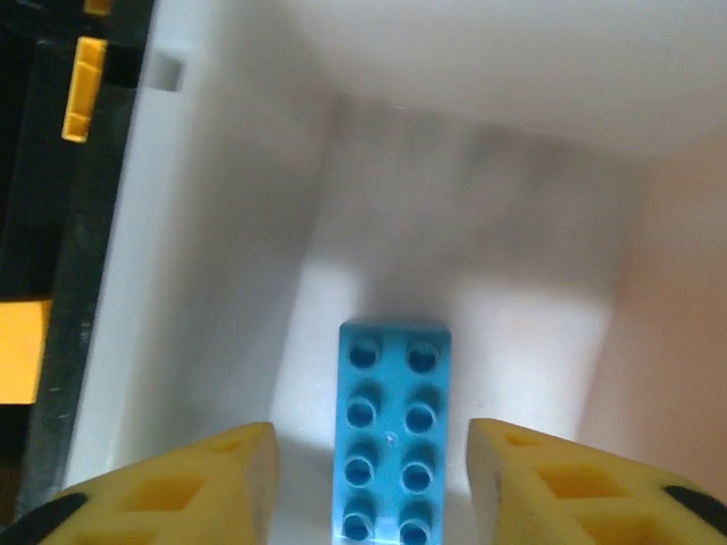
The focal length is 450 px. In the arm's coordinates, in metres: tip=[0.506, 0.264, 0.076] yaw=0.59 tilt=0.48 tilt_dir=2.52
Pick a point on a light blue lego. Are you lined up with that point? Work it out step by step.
Light blue lego: pixel (392, 437)
Spot straight below the gripper: (389, 404)
Gap right in the picture ≈ 0.001 m
Gap up in the picture ≈ -0.009 m
Picture right, in the arm's axes = (cos(yaw), sin(yaw)) = (cos(0.59), sin(0.59)) = (0.831, 0.556)
Picture up, in the arm's axes = (-sin(yaw), cos(yaw)) = (-0.556, 0.831)
Move = gap right * picture right + gap up * picture up = 0.001 * (0.831, 0.556) + (-0.009) * (-0.556, 0.831) = (0.006, -0.007) m
New position = tip + move = (0.506, 0.264) + (0.006, -0.007) = (0.512, 0.257) m
Distance to move = sqrt(0.006^2 + (-0.007)^2) = 0.009 m
Lined up (within 0.02 m)? 0.009 < 0.02, so yes
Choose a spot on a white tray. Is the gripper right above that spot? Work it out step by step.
White tray: pixel (477, 216)
Spot straight below the gripper: (389, 404)
Gap right in the picture ≈ 0.026 m
Gap up in the picture ≈ 0.053 m
Picture right, in the arm's axes = (cos(yaw), sin(yaw)) = (cos(0.59), sin(0.59)) = (0.831, 0.556)
Picture up, in the arm's axes = (-sin(yaw), cos(yaw)) = (-0.556, 0.831)
Move = gap right * picture right + gap up * picture up = 0.026 * (0.831, 0.556) + 0.053 * (-0.556, 0.831) = (-0.008, 0.058) m
New position = tip + move = (0.506, 0.264) + (-0.008, 0.058) = (0.498, 0.322) m
Distance to move = sqrt((-0.008)^2 + 0.058^2) = 0.059 m
Lined up (within 0.02 m)? 0.059 >= 0.02, so no
